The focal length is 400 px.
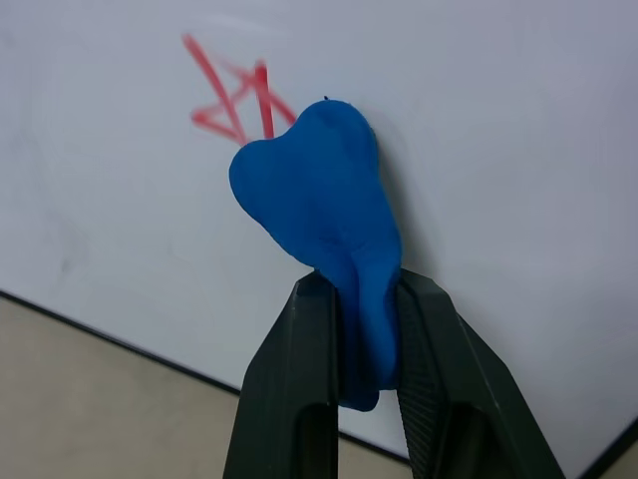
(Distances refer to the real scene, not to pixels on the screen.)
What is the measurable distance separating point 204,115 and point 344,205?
54mm

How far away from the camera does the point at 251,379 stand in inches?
2.58

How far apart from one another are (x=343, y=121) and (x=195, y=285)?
0.084 m

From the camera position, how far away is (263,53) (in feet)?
0.344

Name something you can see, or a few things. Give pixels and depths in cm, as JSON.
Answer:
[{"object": "eraser", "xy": [319, 191], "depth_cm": 9.5}, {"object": "drawings", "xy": [234, 100], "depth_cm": 11.2}]

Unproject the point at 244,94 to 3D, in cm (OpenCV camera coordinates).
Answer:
(-2.0, -4.1, 11.1)

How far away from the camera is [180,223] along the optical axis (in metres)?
0.132

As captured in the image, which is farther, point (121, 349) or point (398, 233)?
point (121, 349)

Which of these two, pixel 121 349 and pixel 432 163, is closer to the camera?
pixel 432 163

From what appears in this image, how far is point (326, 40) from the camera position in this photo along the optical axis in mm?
99

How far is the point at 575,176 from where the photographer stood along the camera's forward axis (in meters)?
0.095

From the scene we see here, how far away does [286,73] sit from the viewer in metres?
0.106

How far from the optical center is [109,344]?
172mm

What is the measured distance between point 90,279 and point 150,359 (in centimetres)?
4.2

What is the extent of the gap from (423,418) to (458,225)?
0.186 ft

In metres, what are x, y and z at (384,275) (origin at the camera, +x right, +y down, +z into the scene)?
(0.015, 0.008, 0.086)

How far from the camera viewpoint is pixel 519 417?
6.1 cm

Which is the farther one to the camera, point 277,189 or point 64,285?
point 64,285
